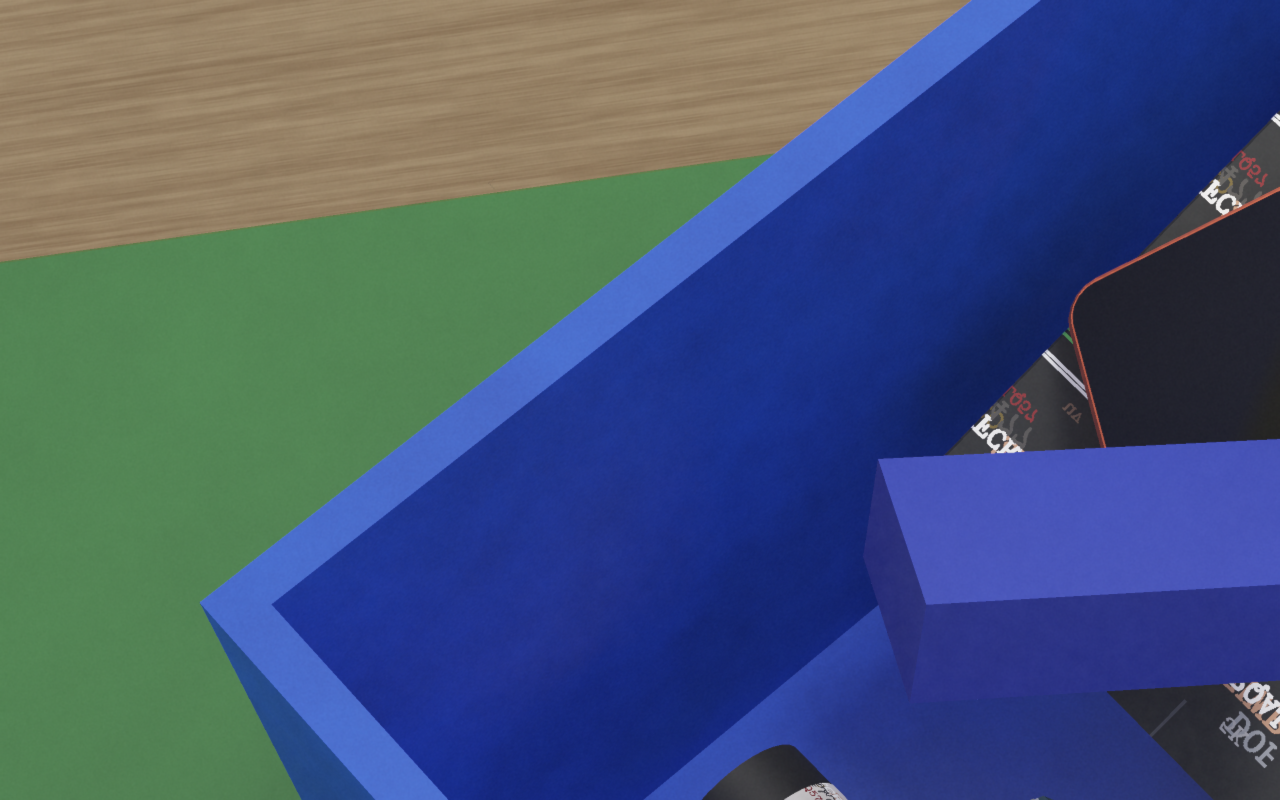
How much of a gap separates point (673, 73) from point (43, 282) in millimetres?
561

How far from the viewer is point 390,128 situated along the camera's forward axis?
158.3 centimetres

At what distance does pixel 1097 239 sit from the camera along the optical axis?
0.897 metres

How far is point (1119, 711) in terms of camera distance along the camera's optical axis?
93.5 cm

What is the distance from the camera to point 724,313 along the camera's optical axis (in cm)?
78.6

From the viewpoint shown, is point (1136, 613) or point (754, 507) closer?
point (1136, 613)

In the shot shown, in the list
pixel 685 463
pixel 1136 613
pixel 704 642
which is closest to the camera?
pixel 1136 613

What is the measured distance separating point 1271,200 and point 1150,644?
12.6 cm

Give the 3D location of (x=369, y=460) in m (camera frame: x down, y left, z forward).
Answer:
(0.018, 0.079, 1.007)

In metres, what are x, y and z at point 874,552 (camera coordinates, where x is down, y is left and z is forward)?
(0.035, -0.053, 0.785)

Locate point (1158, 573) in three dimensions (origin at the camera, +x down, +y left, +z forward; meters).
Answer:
(0.038, -0.113, 0.754)

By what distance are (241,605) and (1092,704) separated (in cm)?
29.1

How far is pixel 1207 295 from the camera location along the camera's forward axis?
826 mm

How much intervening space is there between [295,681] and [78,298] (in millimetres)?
348

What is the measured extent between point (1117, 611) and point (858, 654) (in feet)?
0.682

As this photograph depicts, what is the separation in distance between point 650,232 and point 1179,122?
0.668 ft

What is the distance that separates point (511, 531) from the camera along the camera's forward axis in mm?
787

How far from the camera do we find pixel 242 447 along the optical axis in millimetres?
1015

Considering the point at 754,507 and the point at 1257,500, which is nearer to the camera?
the point at 1257,500

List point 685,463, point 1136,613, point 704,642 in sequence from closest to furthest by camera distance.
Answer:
point 1136,613, point 685,463, point 704,642

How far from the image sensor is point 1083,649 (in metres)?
0.757

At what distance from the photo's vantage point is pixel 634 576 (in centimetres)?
84.5

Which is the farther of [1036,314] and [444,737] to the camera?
[1036,314]
